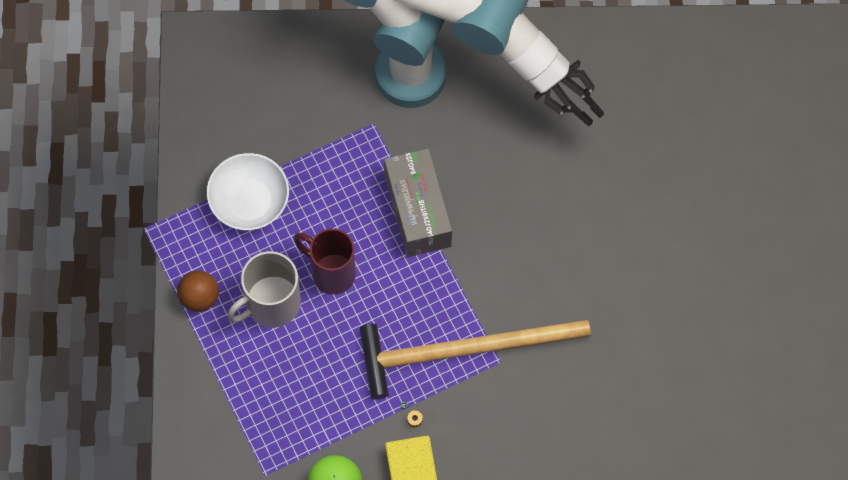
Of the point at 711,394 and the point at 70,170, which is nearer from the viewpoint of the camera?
the point at 711,394

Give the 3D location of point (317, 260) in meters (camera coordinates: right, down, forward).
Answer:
(-0.160, 0.031, 3.485)

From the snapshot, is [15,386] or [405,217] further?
[15,386]

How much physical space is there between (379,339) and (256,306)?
0.196 m

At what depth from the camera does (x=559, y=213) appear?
11.585ft

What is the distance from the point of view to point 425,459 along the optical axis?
11.033 feet

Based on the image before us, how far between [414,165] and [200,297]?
0.377m

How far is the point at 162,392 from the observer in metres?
3.429

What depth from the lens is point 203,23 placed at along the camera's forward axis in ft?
11.914

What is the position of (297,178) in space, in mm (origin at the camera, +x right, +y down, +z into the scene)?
(-194, -94, 3545)

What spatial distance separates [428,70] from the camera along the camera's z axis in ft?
11.623

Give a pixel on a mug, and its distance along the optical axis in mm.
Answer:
[330,259], 3497 mm

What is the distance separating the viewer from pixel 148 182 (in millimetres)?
4472

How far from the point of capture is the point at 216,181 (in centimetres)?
351.4

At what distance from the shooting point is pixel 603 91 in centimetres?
360.0

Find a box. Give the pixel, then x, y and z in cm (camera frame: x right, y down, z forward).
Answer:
(417, 202), at (-1.0, -5.6, 345.7)

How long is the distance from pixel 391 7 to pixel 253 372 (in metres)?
0.579

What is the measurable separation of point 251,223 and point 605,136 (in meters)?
0.562

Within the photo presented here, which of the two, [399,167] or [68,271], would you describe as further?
[68,271]
